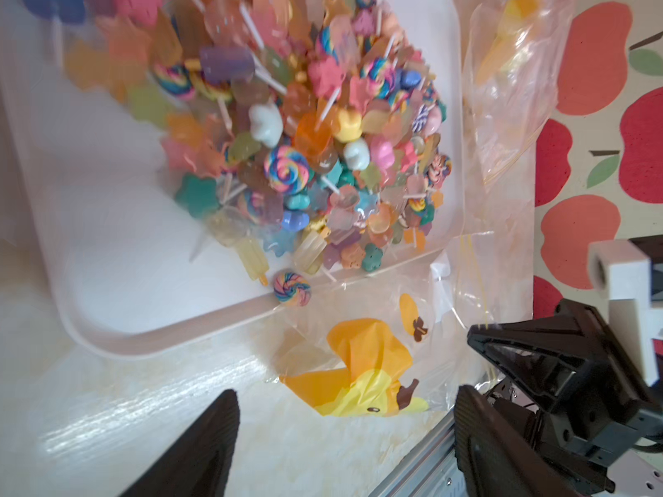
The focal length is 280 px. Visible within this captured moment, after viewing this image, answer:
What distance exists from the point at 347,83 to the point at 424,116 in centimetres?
9.4

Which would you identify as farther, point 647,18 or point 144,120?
point 647,18

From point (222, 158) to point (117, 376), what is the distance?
12.6 centimetres

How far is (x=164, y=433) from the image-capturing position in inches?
6.84

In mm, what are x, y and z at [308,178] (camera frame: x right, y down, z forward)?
(-15, -42, 178)

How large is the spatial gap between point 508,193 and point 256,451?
1.676 ft

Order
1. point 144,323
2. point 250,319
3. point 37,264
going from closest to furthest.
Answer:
point 37,264, point 144,323, point 250,319

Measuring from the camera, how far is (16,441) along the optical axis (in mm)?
137

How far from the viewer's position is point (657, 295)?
158 millimetres

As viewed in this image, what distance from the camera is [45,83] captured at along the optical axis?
5.11 inches

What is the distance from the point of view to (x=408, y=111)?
0.213m

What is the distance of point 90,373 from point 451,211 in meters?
0.363

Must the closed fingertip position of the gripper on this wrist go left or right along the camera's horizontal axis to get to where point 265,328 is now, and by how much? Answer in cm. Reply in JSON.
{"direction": "left", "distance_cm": 5.2}

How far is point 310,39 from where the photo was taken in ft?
0.623

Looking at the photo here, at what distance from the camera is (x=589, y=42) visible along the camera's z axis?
0.519 m

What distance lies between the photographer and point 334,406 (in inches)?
6.46

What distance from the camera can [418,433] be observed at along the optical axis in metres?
0.344

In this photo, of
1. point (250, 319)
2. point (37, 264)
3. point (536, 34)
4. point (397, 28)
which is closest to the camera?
point (37, 264)

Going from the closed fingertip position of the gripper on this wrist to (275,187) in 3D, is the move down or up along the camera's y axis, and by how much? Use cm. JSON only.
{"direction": "up", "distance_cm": 8.5}

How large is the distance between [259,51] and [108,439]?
217 millimetres

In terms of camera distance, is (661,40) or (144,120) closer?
(144,120)

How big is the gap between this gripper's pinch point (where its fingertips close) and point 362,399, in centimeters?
7.6

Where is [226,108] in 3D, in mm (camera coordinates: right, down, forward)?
(-60, -76, 162)

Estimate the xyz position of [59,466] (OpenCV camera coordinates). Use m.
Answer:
(-0.135, 0.102, 0.147)

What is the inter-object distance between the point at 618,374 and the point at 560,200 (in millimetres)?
546

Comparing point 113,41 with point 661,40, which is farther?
point 661,40

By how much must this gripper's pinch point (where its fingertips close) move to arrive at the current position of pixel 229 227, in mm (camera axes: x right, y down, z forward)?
(-67, -61, 80)
